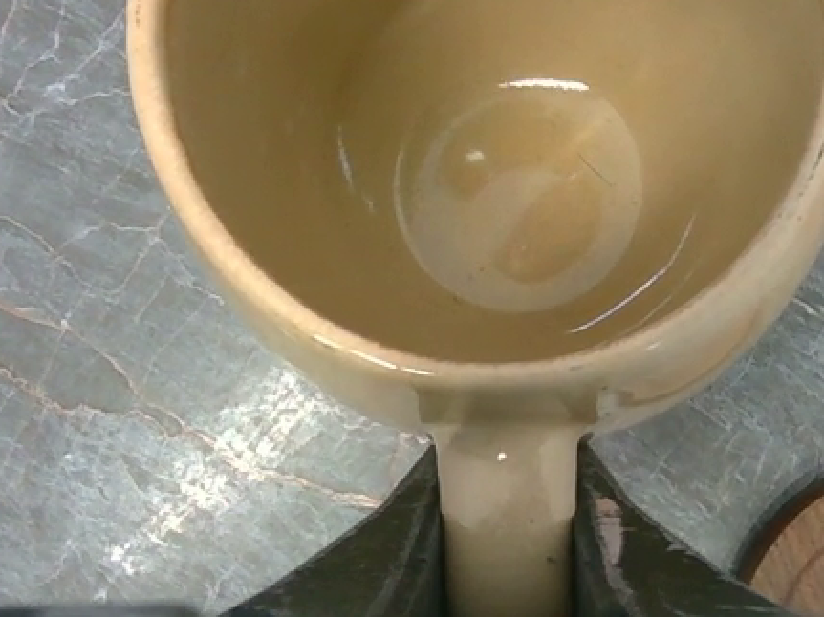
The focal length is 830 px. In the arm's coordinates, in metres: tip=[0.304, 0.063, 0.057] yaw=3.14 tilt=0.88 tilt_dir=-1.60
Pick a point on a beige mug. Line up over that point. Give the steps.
Beige mug: pixel (498, 104)
Where the gripper would land: (508, 459)
Offset right in the picture ≈ -0.001 m
Offset up in the picture ≈ 0.069 m
Picture right, in the arm's axes = (cos(yaw), sin(yaw)) = (cos(3.14), sin(3.14)) = (-1.000, 0.002)
Picture up, in the arm's axes = (-sin(yaw), cos(yaw)) = (-0.002, -1.000)
Move = offset right × picture right + offset up × picture up = -0.001 × (-1.000, 0.002) + 0.069 × (-0.002, -1.000) = (0.001, -0.069) m
New position = tip + move = (0.304, 0.063) + (0.001, -0.069) = (0.305, -0.006) m
Distance to move = √(0.001² + (-0.069)²) = 0.069 m
Lined up to begin with (within 0.02 m)? 0.069 ≥ 0.02, so no
